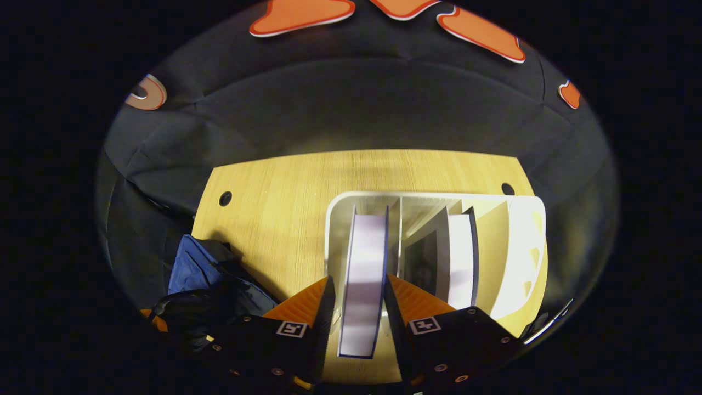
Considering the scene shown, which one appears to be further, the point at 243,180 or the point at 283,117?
the point at 243,180

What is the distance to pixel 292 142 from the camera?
0.413m

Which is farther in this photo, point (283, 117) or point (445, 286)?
point (283, 117)

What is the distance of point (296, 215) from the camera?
414 millimetres

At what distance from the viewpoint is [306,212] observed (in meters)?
0.414

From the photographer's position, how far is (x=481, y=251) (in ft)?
0.786

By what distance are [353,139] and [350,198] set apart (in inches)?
9.84

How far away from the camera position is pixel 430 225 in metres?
0.183

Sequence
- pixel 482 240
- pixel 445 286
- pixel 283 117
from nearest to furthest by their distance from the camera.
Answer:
1. pixel 445 286
2. pixel 482 240
3. pixel 283 117

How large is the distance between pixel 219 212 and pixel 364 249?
0.523 metres

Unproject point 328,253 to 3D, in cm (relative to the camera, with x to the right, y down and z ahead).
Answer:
(-3.0, 7.4, 21.6)

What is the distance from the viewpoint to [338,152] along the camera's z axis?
47.4cm

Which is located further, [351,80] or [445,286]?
[351,80]

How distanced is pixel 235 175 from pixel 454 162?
68.1 cm

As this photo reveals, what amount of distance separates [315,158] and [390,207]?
0.317 metres

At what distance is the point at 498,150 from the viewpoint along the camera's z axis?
0.388 m

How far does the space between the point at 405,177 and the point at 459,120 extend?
0.211 meters

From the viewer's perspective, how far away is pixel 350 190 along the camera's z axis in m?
0.425

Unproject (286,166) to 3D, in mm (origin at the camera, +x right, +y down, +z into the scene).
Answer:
(-190, -116, 476)

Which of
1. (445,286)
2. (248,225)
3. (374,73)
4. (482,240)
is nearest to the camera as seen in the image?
(445,286)

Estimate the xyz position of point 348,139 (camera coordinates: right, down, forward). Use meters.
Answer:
(-0.009, -0.172, 0.406)

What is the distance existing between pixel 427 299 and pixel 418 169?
1.314 feet

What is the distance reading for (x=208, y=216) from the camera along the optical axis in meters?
0.438
